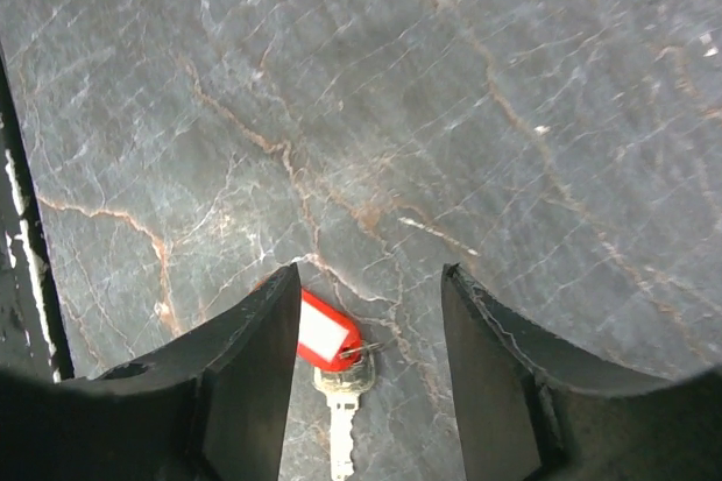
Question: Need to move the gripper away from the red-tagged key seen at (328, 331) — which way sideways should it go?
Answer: Right

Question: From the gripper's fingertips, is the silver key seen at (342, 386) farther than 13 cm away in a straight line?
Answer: Nope

